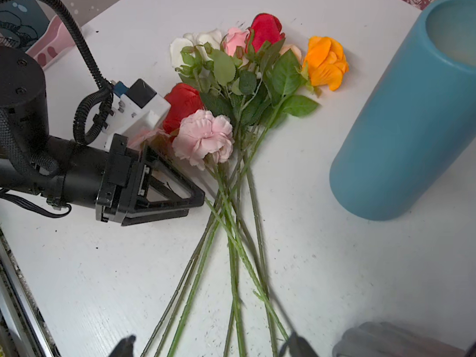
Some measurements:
Question: If columns are counted from the image's left edge, is the pink peony at <203, 138>'s column number minus the orange rose at <326, 65>'s negative or positive?
Answer: Negative.

Question: If every pixel's x is replaced by image width minus x, does the orange rose at <326, 65> then sit to the left or right of the teal cylinder vase at <473, 47>?
Answer: Right.

Question: If the camera fired its flash, would the teal cylinder vase at <473, 47> catch more of that light than the orange rose at <326, 65>?
Answer: Yes.

Question: Would nudging the red rose at <183, 98> leftward in the camera's view give it more room from the teal cylinder vase at <473, 47>?
Answer: Yes.

Question: Relative to the teal cylinder vase at <473, 47>, does the pink peony at <203, 138> belong to the background or the foreground of the shot?
Answer: The background.

